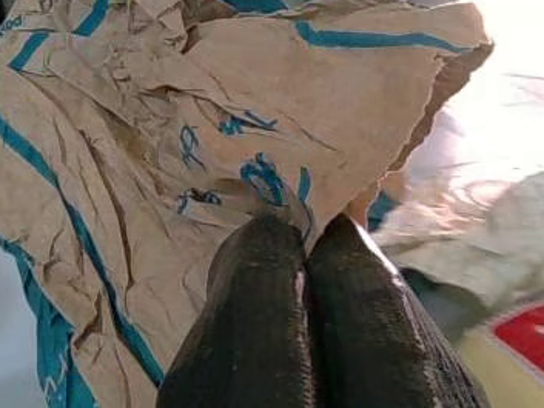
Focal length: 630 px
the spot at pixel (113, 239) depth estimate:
12.5 cm.
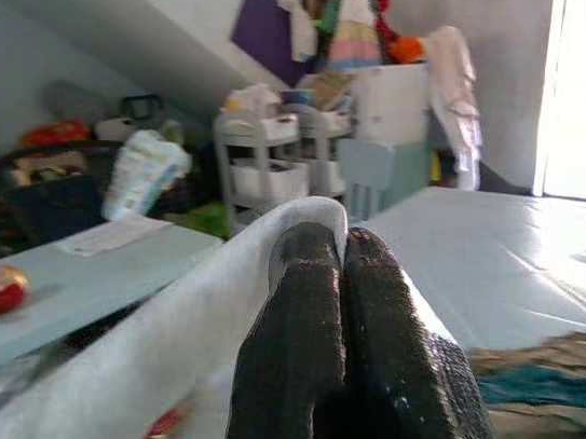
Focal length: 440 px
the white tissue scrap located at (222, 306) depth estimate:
10.2 cm.
